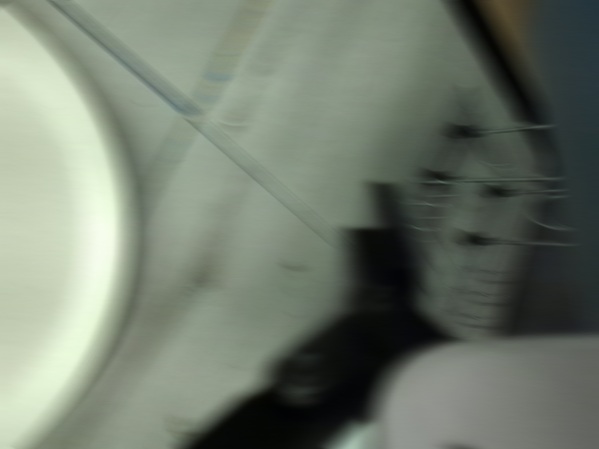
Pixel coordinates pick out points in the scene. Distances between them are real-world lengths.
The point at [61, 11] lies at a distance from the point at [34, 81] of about 4.8cm.
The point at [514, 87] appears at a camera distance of 65.5cm.
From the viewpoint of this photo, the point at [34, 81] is 28.9cm away.
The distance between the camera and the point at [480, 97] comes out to 62.4cm.
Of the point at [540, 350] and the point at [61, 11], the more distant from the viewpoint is the point at [61, 11].
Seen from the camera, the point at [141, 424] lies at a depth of 34.3cm.
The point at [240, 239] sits 39.5cm from the camera.
